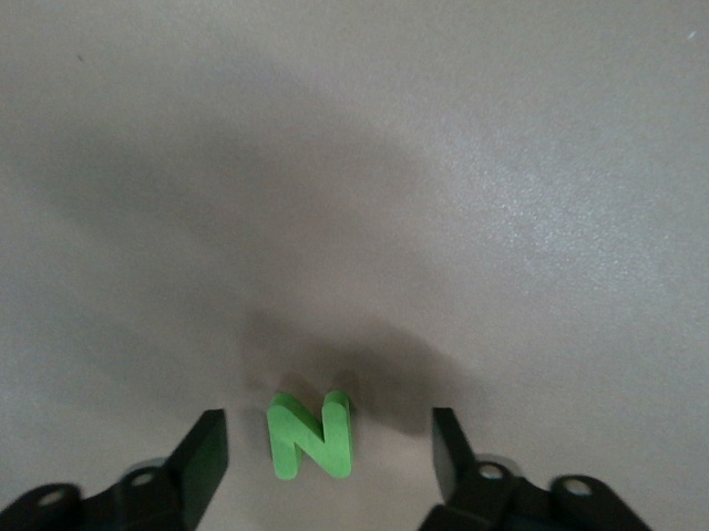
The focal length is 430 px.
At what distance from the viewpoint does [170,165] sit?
146mm

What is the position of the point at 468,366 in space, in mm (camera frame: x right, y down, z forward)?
(40, 36, 156)

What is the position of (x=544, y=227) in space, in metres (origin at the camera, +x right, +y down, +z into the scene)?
(0.063, -0.013, 0.144)

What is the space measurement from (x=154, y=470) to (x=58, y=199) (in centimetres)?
10.1

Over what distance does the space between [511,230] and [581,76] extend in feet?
0.172

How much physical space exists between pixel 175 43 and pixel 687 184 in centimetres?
17.3

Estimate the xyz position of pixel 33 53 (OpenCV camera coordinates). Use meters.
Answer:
(-0.107, -0.071, 0.140)

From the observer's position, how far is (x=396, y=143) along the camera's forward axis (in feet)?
0.462

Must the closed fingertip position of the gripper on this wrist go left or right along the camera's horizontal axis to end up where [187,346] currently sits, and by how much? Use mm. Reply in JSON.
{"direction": "left", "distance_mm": 52}

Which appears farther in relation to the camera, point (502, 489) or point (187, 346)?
point (187, 346)

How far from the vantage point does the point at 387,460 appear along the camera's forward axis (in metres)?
0.166

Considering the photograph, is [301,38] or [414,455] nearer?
[301,38]

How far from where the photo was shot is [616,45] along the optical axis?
13.1 cm

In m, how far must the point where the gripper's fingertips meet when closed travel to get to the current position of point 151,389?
0.070

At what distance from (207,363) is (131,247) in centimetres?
5.1

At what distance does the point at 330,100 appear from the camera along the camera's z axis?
0.456 feet

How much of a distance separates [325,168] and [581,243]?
9.0cm

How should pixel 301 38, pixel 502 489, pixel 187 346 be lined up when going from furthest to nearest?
pixel 187 346 → pixel 301 38 → pixel 502 489

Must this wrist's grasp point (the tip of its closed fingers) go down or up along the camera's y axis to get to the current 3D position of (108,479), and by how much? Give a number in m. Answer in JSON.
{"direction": "down", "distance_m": 0.027}

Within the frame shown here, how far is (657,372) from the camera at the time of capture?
0.502 ft

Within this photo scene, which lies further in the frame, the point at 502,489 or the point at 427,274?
the point at 427,274

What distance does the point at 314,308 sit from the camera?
154 millimetres

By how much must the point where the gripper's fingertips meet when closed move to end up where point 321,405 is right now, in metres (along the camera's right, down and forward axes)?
(-0.003, -0.007, -0.002)

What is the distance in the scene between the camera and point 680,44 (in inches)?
5.14

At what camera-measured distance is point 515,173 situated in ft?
0.462

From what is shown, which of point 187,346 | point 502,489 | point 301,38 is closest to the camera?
point 502,489

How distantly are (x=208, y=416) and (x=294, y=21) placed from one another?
0.132 m
